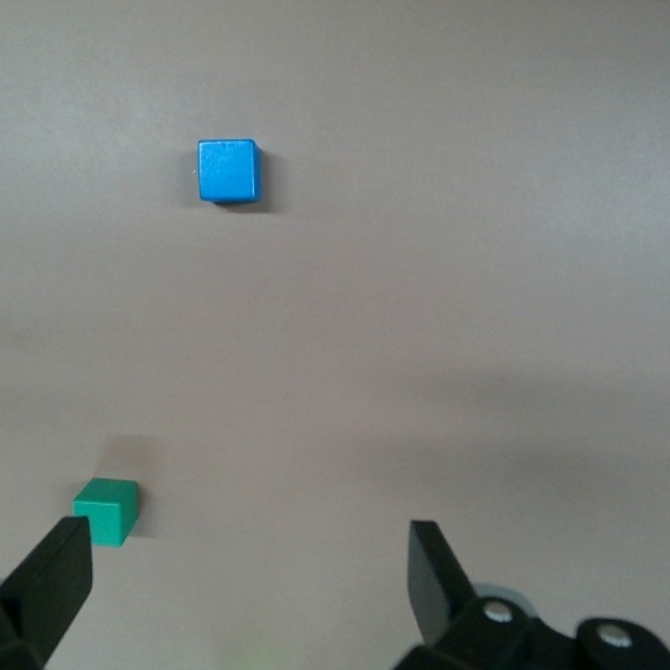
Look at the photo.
depth of the blue block: 0.465 meters
gripper-frame vertical shift to the blue block: Up by 0.166 meters
remaining stroke from fingertips to the green cube: 0.363 meters
the green cube lateral offset from jaws: Left by 0.173 meters
